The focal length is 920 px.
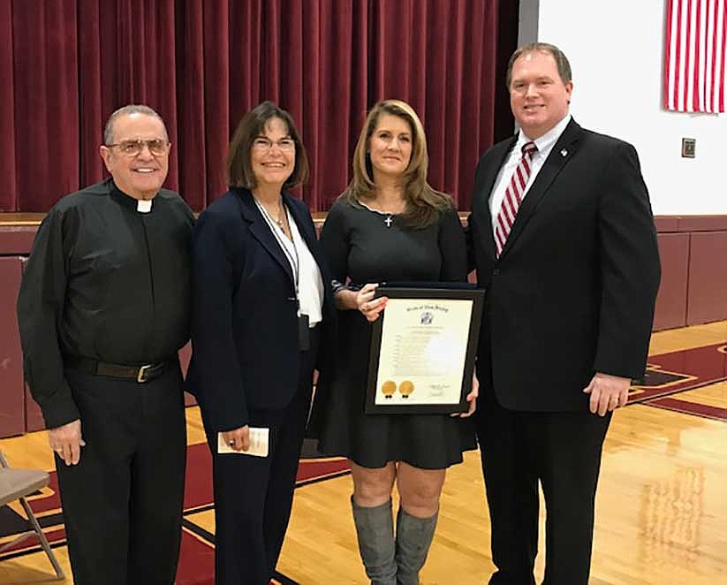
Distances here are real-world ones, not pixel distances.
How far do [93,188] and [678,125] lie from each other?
7.98m

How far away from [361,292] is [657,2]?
289 inches

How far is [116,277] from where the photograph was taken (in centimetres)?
231

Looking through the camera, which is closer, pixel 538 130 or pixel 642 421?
pixel 538 130

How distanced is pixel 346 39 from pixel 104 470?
5.36 meters

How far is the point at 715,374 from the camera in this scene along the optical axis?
674 cm

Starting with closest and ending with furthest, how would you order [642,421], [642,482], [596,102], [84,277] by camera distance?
[84,277], [642,482], [642,421], [596,102]

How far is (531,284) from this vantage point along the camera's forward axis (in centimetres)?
254

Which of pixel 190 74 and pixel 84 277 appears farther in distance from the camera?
pixel 190 74

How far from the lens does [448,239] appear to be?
2.68 meters

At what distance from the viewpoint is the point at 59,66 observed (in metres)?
5.75

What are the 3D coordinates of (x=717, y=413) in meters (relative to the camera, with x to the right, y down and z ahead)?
(2.17, 0.74, 5.63)

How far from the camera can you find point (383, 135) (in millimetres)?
2641

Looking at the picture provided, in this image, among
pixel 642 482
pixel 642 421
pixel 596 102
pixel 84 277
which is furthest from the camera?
pixel 596 102

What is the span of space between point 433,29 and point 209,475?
4888 millimetres

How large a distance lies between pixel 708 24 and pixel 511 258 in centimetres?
770

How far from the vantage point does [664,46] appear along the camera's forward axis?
888cm

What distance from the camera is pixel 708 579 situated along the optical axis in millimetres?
3236

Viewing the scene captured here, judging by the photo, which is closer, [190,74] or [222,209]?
[222,209]

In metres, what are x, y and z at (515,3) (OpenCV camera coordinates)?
(1.36, -2.58, 8.22)

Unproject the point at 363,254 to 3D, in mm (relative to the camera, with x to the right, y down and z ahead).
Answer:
(0, -107, 2629)

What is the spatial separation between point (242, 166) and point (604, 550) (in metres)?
2.04

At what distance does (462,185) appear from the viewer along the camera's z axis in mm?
8125
